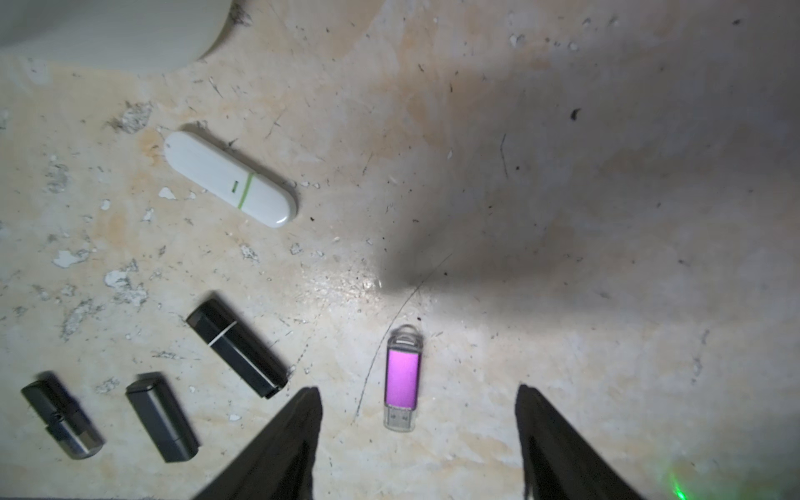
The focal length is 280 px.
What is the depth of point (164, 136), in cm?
12.3
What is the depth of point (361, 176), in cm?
11.9
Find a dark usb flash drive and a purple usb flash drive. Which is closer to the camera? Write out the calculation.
Dark usb flash drive: pixel (151, 398), depth ≈ 15.8 cm
Purple usb flash drive: pixel (404, 346), depth ≈ 13.4 cm
Depths: 13.4 < 15.8
Answer: purple usb flash drive
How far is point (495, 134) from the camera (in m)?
0.11
